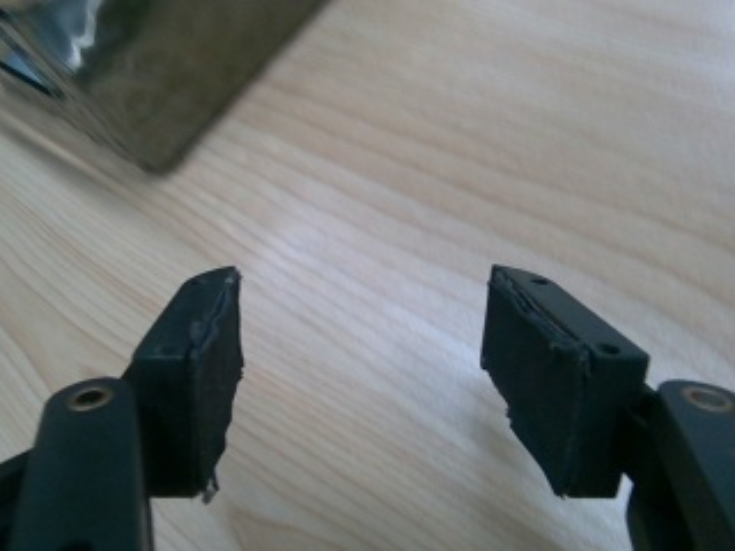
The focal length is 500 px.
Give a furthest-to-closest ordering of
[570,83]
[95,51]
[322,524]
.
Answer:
[570,83]
[95,51]
[322,524]

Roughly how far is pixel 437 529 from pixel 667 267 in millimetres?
93

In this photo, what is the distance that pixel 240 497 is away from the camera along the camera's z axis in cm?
13.6

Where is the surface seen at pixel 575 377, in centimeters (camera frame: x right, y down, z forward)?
(2.9, 1.4, 7.4)

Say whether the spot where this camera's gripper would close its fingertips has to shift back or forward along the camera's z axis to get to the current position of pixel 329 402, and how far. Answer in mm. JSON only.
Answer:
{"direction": "forward", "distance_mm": 31}

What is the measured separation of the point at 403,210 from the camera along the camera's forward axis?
0.548 ft

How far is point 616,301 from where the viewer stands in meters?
0.142

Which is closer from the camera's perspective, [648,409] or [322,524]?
[648,409]

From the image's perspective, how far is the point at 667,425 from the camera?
6.6cm

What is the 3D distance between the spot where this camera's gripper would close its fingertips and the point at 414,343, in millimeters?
40

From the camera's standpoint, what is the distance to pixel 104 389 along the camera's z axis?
2.54 inches

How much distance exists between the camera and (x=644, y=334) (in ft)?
0.449

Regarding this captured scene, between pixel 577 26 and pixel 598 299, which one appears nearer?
pixel 598 299

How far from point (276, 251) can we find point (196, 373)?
0.105 meters

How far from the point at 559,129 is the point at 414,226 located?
0.058 m

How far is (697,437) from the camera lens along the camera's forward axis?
0.062 m

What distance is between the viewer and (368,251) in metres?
0.163

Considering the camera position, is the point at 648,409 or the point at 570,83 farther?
the point at 570,83

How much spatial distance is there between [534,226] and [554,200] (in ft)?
0.036

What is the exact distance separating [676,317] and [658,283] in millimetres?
10

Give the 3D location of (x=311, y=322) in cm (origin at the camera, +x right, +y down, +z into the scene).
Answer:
(-1.8, 1.5, 15.5)

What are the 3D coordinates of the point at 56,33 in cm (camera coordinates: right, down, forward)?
(-9.3, -7.3, 14.0)

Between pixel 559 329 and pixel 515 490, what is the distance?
64 mm

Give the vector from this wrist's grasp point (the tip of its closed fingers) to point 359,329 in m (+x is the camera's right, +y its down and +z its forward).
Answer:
(-0.001, 0.010, 0.039)

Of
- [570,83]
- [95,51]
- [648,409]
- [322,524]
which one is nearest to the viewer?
[648,409]

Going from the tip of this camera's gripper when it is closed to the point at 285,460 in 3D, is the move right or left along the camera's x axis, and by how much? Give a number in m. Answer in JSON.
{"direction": "left", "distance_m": 0.021}

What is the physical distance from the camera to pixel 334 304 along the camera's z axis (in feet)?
0.515
